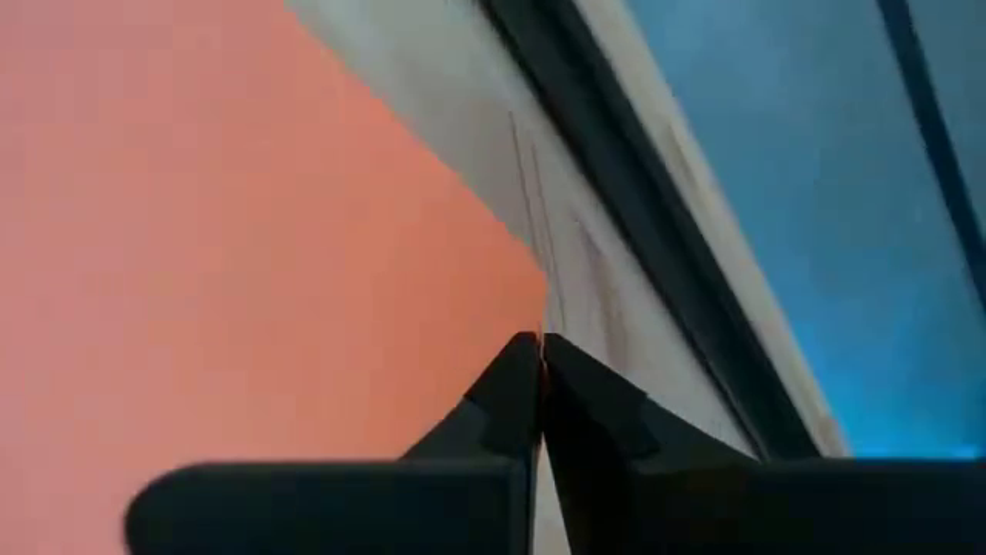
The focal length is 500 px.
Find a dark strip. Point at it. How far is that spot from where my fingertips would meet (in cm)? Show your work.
Where the fingertips would meet: at (541, 364), depth ~ 10.9 cm
Dark strip: at (543, 28), depth ~ 13.9 cm
Ahead = object depth - fingertip depth = 13.9 - 10.9 = 3.0 cm
Right of the fingertips ~ 0.3 cm
Down from the fingertips ~ -8.8 cm
Straight-line distance = sqrt(ahead**2 + right**2 + down**2) = sqrt(3.0**2 + 0.3**2 + (-8.8)**2) = 9.3 cm
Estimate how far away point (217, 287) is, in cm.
15.7
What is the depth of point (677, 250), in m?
0.160
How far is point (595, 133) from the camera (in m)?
0.148
